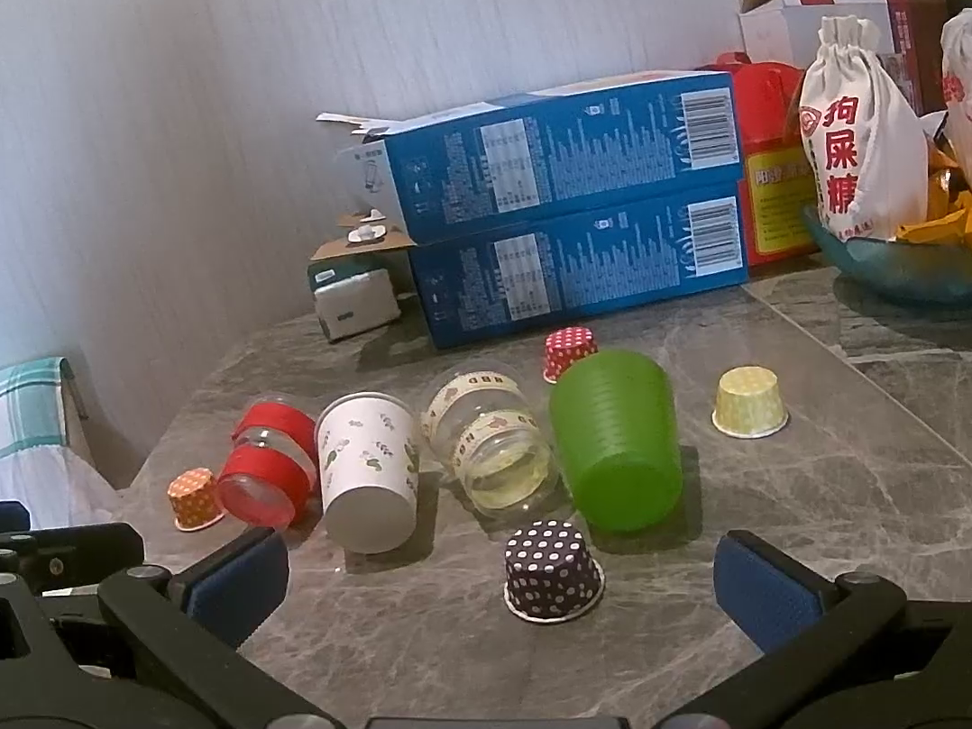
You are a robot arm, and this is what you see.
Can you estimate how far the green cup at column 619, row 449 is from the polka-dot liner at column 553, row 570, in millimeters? 70
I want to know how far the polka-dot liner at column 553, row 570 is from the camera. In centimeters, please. 29.7
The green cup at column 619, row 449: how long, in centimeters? 10.5
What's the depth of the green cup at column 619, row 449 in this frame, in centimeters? 32.6
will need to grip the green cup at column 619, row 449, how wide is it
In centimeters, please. 6.5
